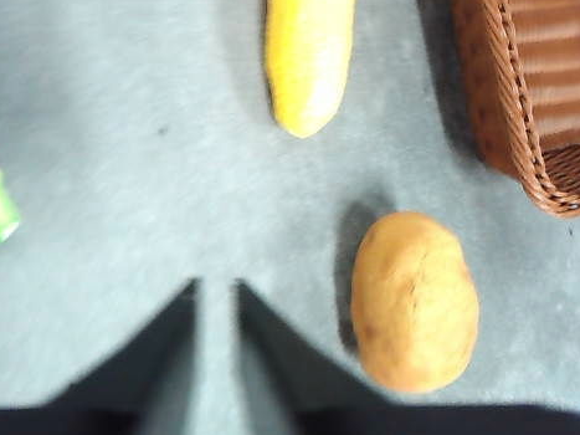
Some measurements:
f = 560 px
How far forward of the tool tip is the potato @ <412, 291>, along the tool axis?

approx. 12.1 centimetres

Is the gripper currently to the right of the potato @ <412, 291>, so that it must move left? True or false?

false

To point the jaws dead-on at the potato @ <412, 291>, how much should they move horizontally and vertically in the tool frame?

right by 9.4 centimetres / down by 7.2 centimetres

